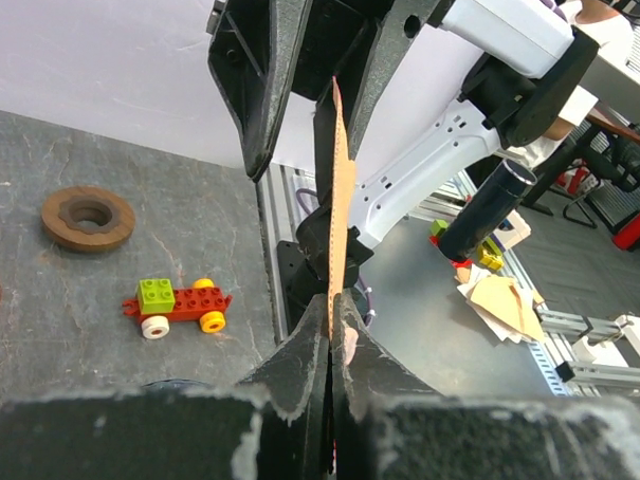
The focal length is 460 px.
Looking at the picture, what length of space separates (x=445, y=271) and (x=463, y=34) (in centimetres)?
53.6

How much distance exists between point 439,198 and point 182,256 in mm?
636

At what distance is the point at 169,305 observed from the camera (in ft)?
1.612

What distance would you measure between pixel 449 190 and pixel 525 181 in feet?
1.049

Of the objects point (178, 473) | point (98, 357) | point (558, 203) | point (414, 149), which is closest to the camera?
point (178, 473)

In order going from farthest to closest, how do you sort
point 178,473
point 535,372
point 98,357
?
1. point 535,372
2. point 98,357
3. point 178,473

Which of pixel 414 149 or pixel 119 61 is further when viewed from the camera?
pixel 119 61

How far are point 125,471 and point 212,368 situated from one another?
0.505 metres

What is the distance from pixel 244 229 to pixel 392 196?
0.857 feet

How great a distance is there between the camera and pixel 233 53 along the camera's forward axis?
0.211 m

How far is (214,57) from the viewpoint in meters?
0.211

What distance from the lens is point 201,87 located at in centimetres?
72.0

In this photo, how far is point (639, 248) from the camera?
384.1cm

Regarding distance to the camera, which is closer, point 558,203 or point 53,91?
point 53,91

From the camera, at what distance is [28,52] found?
2.095 feet

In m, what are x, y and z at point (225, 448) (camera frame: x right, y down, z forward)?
(-0.006, 0.014, 0.031)

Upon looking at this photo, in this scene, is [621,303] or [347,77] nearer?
[347,77]

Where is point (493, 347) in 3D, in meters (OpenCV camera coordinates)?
(0.287, 0.177, 0.742)

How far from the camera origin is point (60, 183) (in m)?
0.603

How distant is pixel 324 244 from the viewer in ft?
1.767

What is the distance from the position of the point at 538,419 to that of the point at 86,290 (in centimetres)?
55.2

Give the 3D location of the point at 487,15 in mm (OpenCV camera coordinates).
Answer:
(134, -180, 362)

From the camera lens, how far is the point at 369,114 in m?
0.188
